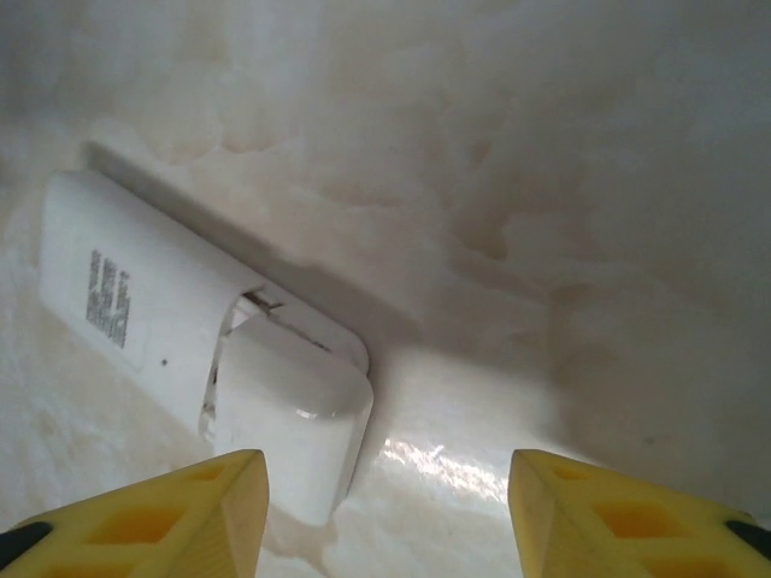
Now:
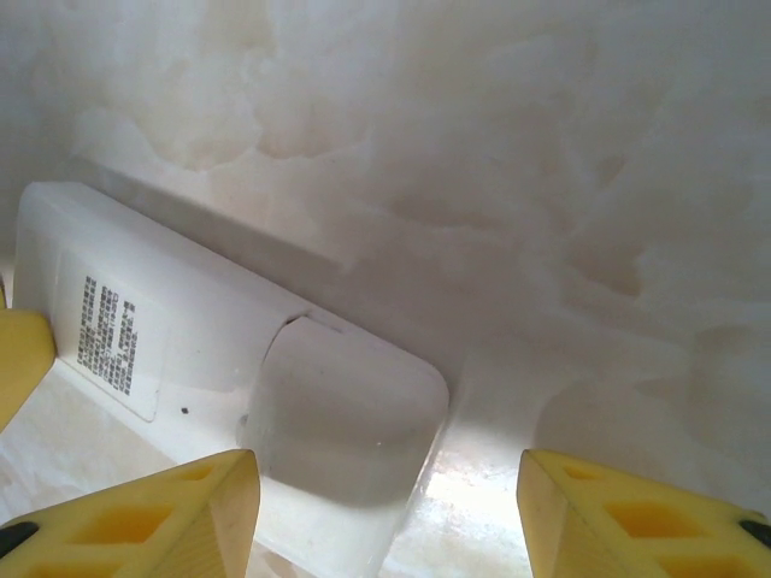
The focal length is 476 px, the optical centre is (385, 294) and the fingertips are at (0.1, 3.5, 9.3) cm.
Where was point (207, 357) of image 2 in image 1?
[180, 318]
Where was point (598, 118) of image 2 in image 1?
[468, 110]
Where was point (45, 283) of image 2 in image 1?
[63, 254]
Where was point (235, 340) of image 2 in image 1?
[201, 305]
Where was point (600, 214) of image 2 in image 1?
[474, 191]
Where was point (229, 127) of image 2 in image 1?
[201, 127]
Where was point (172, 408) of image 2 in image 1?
[156, 360]
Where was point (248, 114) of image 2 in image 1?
[214, 117]
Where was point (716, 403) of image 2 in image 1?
[569, 352]
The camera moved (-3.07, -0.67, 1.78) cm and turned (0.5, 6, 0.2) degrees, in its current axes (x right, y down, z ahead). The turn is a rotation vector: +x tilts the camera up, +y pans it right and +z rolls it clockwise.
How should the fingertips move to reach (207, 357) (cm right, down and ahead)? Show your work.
Match in image 1: (180, 318)
Lens distortion: small
With the camera's turn undone = (180, 318) rotated by (-0.5, -6, -0.2) degrees = (118, 324)
Parallax in x = 118 - 207 = -89 px
Pixels from centre = 118 - 385 = -267 px
Depth = (focal length * move right - pixels from centre * move ahead) / parallax = (476 * (-3.07) - (-267) * 1.78) / (-89) = (-1461.32 - (-475.26)) / (-89) = -986.06 / (-89) = 11.1 cm
Right of the camera = (x - centre x) * depth / focal length = (207 - 385) * 11.1 / 476 = -4.2 cm
Down from the camera = (y - centre y) * depth / focal length = (357 - 294) * 11.1 / 476 = 1.5 cm
Offset = (right, down, depth) - fingertips = (-4.2, 1.5, 11.1) - (0.1, 3.5, 9.3) = (-4.3, -2.0, 1.8) cm
Would closing now pinch that exact spot? no
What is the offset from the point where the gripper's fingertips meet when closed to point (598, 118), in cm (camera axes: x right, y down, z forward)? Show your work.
Match in image 1: (468, 110)
Lens distortion: small
With the camera's turn undone = (468, 110) rotated by (-0.5, -6, -0.2) degrees = (417, 117)
Parallax in x = 417 - 598 = -181 px
Pixels from centre = 417 - 385 = 32 px
Depth = (focal length * move right - pixels from centre * move ahead) / parallax = (476 * (-3.07) - 32 * 1.78) / (-181) = (-1461.32 - 56.96) / (-181) = -1518.28 / (-181) = 8.4 cm
Right of the camera = (x - centre x) * depth / focal length = (598 - 385) * 8.4 / 476 = 3.8 cm
Down from the camera = (y - centre y) * depth / focal length = (118 - 294) * 8.4 / 476 = -3.1 cm
Offset = (right, down, depth) - fingertips = (3.8, -3.1, 8.4) - (0.1, 3.5, 9.3) = (3.7, -6.6, -0.9) cm
Would closing now pinch that exact spot? no
